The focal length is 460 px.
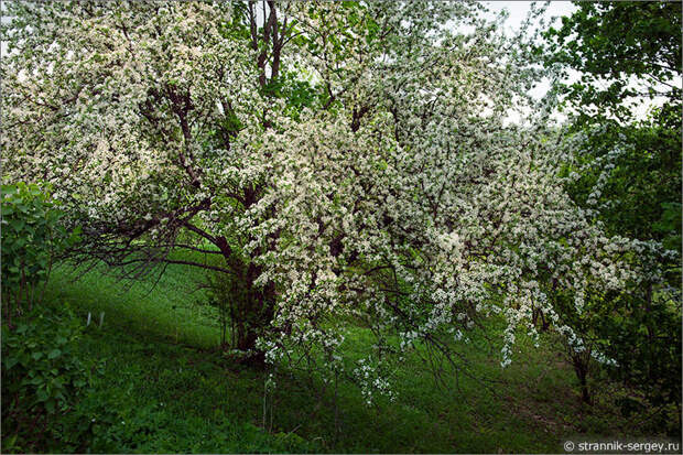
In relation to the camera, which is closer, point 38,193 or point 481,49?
point 38,193

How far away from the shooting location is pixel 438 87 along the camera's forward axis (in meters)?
10.1

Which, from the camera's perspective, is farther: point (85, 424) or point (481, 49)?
point (481, 49)

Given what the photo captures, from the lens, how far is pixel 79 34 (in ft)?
31.9

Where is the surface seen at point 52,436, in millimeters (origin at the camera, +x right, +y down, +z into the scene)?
(-3392, 2455, 5359)

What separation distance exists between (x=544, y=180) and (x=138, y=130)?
28.0 ft

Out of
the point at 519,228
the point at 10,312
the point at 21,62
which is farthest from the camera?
the point at 21,62

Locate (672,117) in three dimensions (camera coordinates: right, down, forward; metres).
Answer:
(6.76, -2.25, 9.33)

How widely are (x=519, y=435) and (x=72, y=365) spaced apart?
10.3 m

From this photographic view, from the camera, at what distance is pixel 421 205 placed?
9047mm

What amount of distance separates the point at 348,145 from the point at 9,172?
7.32 meters

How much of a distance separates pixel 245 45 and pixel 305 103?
2167mm

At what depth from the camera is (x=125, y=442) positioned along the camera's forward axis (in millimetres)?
6270

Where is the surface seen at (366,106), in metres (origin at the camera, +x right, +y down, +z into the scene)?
(0.60, -2.92, 11.00)

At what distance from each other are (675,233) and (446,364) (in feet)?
31.5

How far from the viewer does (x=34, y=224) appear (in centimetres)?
546

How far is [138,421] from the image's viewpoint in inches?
270

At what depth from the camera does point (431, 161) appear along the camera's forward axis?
8844 millimetres

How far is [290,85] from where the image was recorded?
12.5m

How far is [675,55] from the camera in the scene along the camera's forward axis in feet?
29.5

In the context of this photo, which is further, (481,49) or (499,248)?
(481,49)

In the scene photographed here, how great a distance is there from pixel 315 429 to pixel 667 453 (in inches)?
272

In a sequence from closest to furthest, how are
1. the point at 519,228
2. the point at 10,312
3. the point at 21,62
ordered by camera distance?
the point at 10,312
the point at 519,228
the point at 21,62
